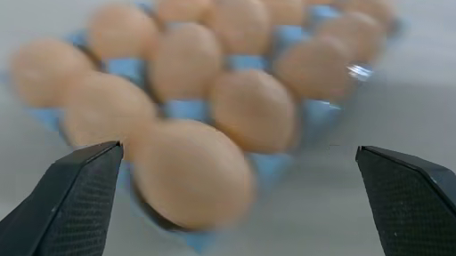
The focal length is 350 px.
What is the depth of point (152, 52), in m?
0.198
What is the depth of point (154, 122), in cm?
15.7
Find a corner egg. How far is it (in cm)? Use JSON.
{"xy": [48, 65], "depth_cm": 17.2}
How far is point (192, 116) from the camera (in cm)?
16.9
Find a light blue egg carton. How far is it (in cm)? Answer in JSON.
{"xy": [319, 114], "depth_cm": 17.9}
